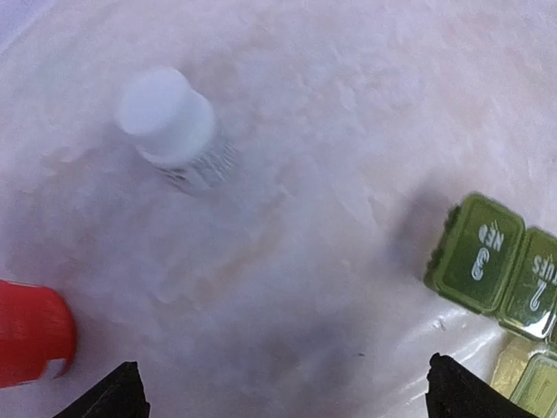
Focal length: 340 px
to reach the small white-capped bottle at <167, 118> the gripper should move how much each direction in its frame
Measure in metres. -> 0.038 meters left, 0.070 meters up and 0.042 meters forward
how far is the red bottle at <25, 323> away from the gripper tips
Measure in metres. -> 0.115 meters
